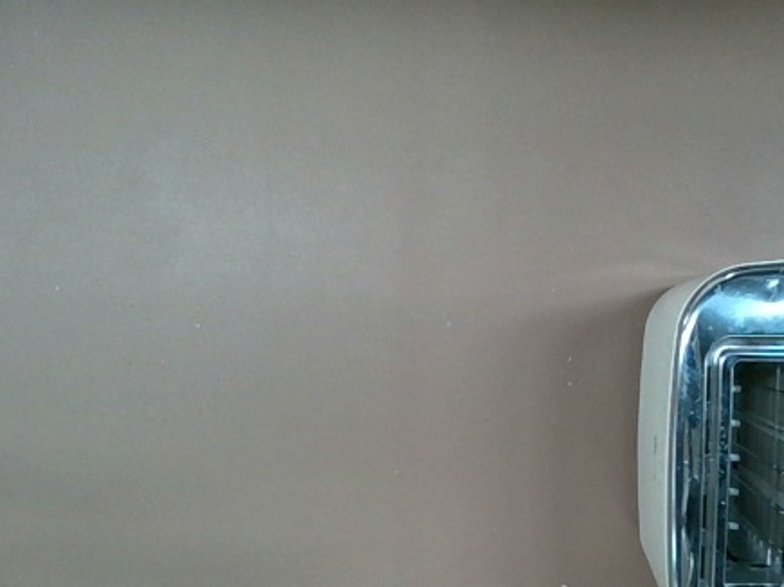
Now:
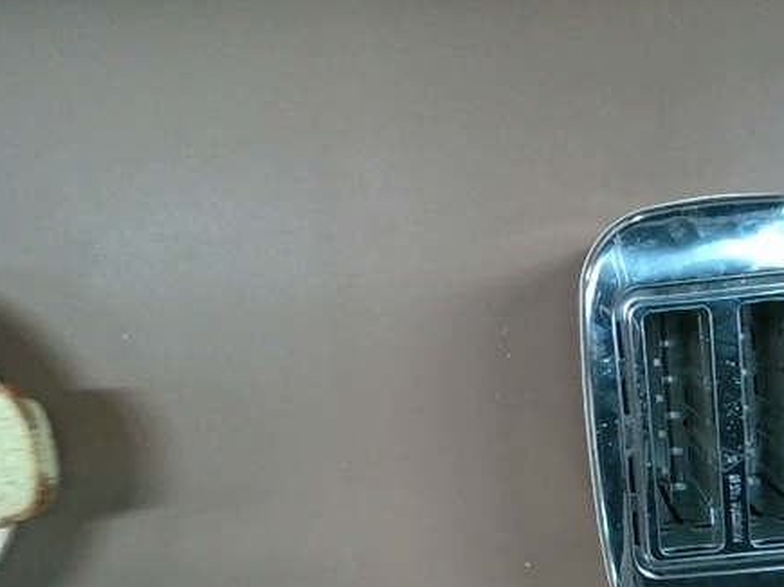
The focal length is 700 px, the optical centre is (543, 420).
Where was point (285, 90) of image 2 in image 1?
[385, 109]
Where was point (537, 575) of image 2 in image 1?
out of view
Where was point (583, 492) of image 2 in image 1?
[625, 521]
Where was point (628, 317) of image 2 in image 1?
[719, 363]
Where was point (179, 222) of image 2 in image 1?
[265, 221]
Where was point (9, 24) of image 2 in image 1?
[129, 19]
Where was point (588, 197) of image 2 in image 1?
[662, 241]
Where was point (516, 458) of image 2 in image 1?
[565, 482]
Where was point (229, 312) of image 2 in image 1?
[303, 313]
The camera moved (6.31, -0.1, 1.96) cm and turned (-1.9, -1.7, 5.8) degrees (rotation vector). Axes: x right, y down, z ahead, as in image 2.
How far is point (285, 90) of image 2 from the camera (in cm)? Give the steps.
In image 1: (385, 109)
Lens distortion: small
Without the rotation = (385, 109) rotated by (1.9, 1.7, -5.8) degrees = (373, 100)
Shift in x = 373 − 285 = 88 px
Pixels from centre = 373 − 543 = -170 px
Depth = (focal length × move right − pixels from centre × move ahead) / shift = (700 × 6.31 − (-170) × 1.96) / 88 = (4417 − (-333.2)) / 88 = 4750.2 / 88 = 54.0 cm
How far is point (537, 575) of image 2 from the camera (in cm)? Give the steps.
In image 1: out of view, so can't triangulate
Depth ≈ 59.8 cm
